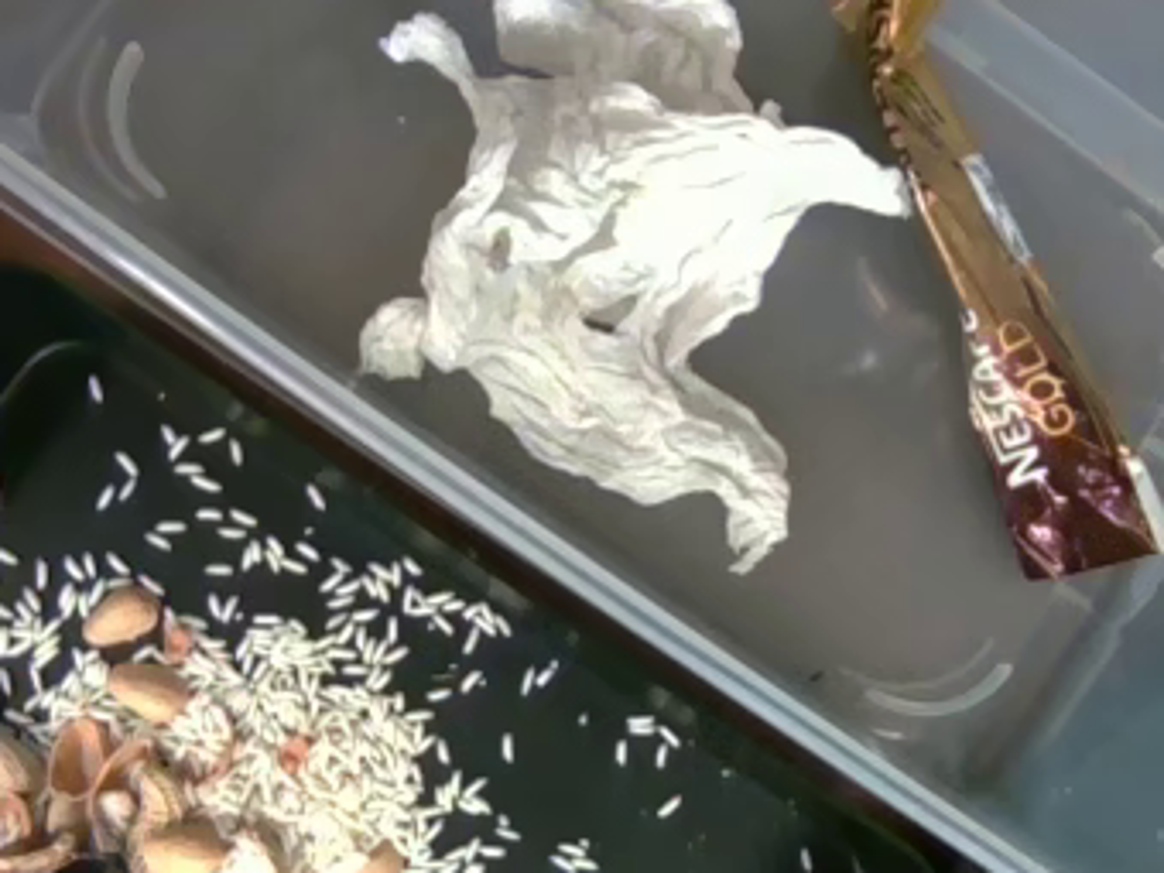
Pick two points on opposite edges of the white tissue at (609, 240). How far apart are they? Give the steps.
Actual size ≈ 11.2 cm
Endpoints: (511, 425), (731, 15)
Apparent size = √((731 - 511)² + (425 - 15)²) = 465 px
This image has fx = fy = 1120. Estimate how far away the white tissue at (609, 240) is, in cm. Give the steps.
Distance from the camera = focal length · actual size / apparent size = 1120 · 11.2 / 465 = 27.0 cm
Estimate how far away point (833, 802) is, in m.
0.285
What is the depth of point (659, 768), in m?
0.283
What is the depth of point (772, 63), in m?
0.294
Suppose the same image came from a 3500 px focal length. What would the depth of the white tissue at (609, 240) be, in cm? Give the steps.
Distance from the camera = focal length · actual size / apparent size = 3500 · 11.2 / 465 = 84.3 cm
